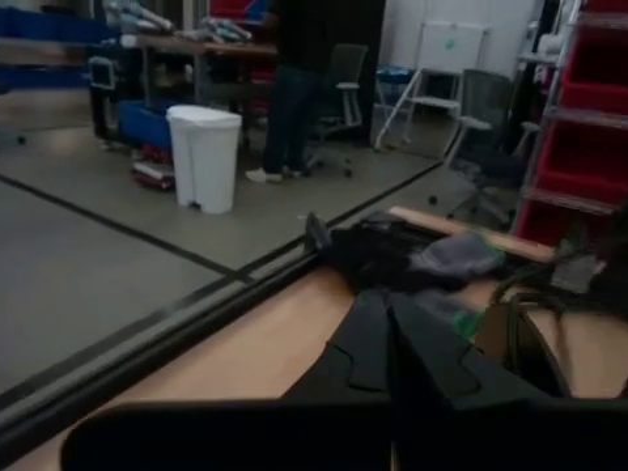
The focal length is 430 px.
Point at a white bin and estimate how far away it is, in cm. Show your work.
Pixel: (202, 126)
Endpoints: (196, 203), (205, 108)
Apparent span = sqrt((205 - 196)^2 + (203 - 108)^2) = 95 px
Real span: about 59.5 cm
Distance = focal length * real span / apparent span = 430 * 59.5 / 95 = 269.3 cm
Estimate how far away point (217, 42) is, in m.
3.291
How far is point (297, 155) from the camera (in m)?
3.507
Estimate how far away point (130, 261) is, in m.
2.059
